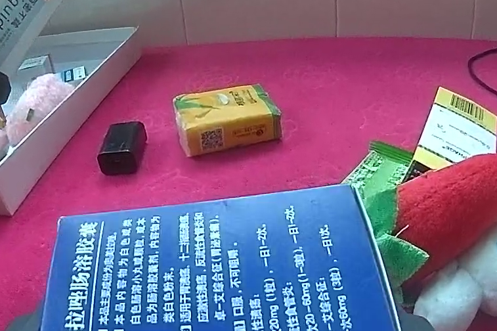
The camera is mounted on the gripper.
Which is the shorter object by length in real life, the small black block seen at (121, 148) or the yellow tissue pack? the small black block
I need the image direction: is the blue medicine box seen at (225, 286) up or down from the yellow tissue pack in this shot? down
Is the strawberry plush supposed to come closer to the camera or go farther from the camera to get to the blue medicine box seen at (225, 286)? closer
Seen from the camera, does the blue medicine box seen at (225, 286) appear closer or farther than the yellow tissue pack? closer
If the tray seen at (81, 115) stays put, which way does the strawberry plush go to reach it, right or left? left
I need the yellow-white box seen at (461, 129) at the green packet. Do I move it left or right in the picture? left
